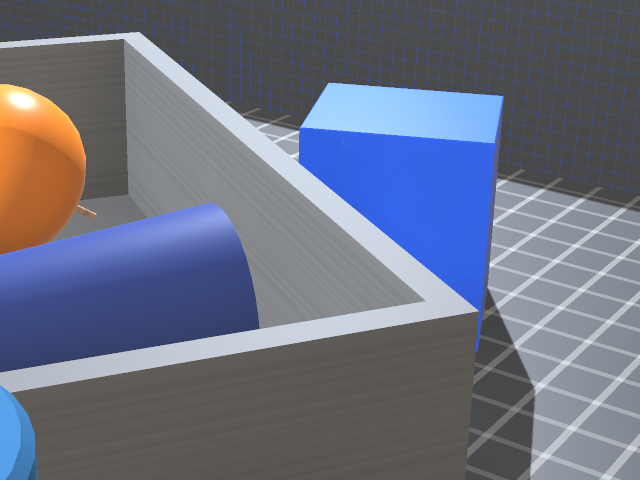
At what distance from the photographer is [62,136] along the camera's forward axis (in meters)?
0.458

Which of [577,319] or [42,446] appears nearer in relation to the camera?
[42,446]

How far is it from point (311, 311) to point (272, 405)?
3.76 inches

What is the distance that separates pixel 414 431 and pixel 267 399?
4.4 centimetres

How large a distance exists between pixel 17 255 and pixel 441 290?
128 millimetres

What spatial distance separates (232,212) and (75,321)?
10.7 cm

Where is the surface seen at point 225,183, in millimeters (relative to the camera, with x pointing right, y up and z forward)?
(-34, 20, 469)

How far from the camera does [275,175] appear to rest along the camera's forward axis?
42.1 centimetres

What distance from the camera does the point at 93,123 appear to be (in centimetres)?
57.9

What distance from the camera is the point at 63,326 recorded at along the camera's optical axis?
14.56 inches

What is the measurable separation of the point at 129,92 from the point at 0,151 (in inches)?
5.38

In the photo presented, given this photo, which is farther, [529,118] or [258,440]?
[529,118]

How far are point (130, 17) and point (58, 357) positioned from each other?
59.2 cm

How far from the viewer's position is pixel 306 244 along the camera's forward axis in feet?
1.327

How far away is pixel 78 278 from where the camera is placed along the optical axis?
376 millimetres

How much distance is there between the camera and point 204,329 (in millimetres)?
381

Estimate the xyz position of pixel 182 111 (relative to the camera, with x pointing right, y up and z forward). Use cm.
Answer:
(-5.3, 4.9, 50.5)

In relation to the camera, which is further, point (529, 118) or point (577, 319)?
point (529, 118)

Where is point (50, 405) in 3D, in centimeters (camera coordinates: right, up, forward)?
(-5.9, -3.7, 29.1)

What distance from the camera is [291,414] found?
318 mm

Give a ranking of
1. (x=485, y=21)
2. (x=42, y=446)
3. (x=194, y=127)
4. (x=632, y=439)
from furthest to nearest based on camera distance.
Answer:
(x=485, y=21) → (x=194, y=127) → (x=632, y=439) → (x=42, y=446)

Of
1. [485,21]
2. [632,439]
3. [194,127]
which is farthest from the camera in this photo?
[485,21]

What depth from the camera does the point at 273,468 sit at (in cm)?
32.2
